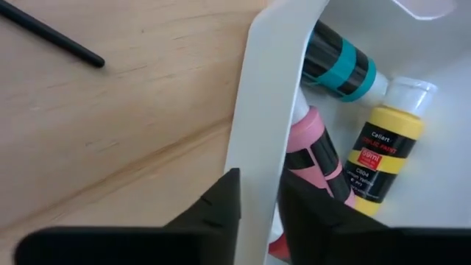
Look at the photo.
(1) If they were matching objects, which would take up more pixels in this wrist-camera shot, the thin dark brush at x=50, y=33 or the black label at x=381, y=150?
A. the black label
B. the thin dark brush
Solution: B
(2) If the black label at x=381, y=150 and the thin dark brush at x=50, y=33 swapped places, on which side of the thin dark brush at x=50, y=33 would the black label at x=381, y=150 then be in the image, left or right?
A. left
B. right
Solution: A
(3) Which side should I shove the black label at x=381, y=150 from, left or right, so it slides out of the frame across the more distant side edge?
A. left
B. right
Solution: B
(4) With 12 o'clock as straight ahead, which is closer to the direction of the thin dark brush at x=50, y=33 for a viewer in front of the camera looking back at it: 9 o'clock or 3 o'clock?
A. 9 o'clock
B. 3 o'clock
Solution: B
